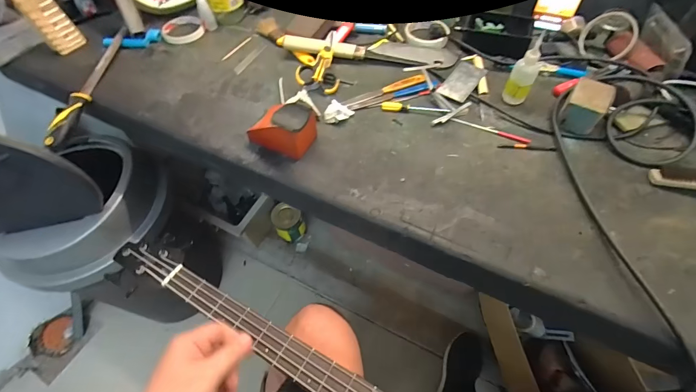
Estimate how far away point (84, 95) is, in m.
0.61
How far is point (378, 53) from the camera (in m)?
0.62
